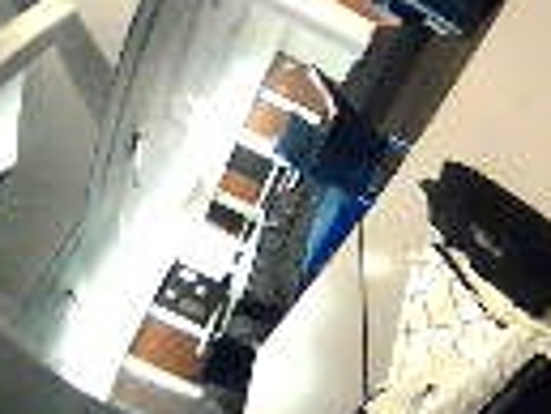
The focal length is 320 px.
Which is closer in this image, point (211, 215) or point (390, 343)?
point (390, 343)

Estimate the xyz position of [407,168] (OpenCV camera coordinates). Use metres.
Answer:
(0.312, -0.082, 0.726)

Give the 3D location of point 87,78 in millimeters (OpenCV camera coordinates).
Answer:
(-2319, -1352, 3473)

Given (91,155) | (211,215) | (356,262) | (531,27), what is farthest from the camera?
(211,215)

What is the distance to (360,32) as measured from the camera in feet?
16.383

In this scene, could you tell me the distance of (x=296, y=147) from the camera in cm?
340.4

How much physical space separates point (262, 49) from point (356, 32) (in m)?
1.772

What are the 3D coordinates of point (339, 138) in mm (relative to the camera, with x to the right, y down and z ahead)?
(370, -395, 1850)

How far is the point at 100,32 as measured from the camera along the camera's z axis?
3.218 meters

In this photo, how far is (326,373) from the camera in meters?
0.697

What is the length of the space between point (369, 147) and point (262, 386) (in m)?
1.359

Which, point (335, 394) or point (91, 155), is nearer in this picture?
point (335, 394)

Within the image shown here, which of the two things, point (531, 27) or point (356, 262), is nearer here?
point (531, 27)

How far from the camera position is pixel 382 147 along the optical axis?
1829 mm

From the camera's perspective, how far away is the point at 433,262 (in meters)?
0.468

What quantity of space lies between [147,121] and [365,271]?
4.630 meters

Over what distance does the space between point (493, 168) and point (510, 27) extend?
1.040 feet

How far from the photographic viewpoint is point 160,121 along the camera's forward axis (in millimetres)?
4969

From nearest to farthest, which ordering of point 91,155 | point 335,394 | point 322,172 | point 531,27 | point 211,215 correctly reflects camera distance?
point 531,27 < point 335,394 < point 322,172 < point 91,155 < point 211,215

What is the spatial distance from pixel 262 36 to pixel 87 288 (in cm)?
532.7

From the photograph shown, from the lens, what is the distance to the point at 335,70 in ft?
17.790

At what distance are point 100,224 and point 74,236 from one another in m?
0.544

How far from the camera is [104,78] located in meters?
3.450
